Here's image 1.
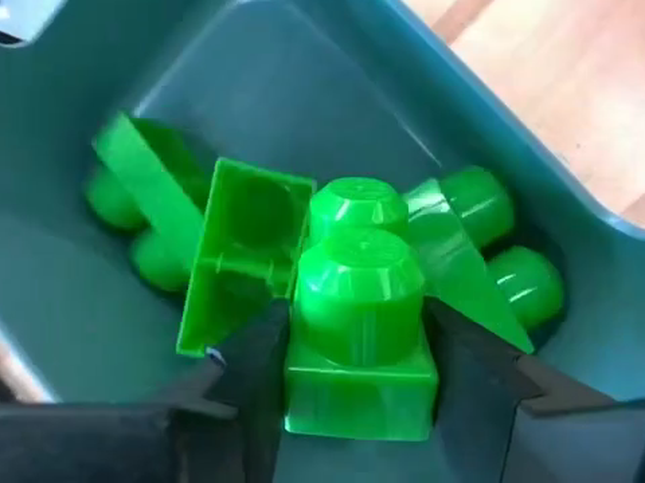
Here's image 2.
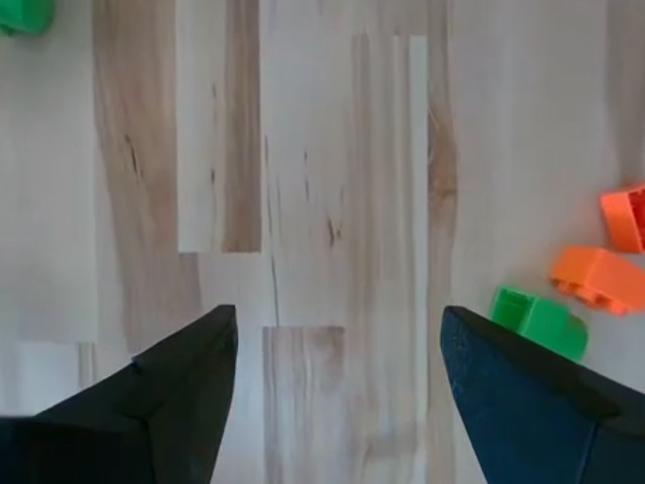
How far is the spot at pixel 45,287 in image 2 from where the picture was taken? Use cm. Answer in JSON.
{"result_cm": 23.9}
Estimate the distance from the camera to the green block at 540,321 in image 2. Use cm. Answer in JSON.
{"result_cm": 21.7}
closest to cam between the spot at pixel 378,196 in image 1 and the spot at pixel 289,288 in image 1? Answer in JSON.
{"result": "spot at pixel 378,196 in image 1"}
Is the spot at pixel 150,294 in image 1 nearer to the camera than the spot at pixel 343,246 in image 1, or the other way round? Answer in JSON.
{"result": "spot at pixel 343,246 in image 1"}
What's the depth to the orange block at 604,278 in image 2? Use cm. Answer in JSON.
{"result_cm": 21.7}
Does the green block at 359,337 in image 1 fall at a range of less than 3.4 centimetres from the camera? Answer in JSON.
{"result": false}
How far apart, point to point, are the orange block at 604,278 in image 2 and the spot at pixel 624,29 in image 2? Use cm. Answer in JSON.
{"result_cm": 13.7}
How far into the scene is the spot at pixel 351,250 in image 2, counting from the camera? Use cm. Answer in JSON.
{"result_cm": 24.5}
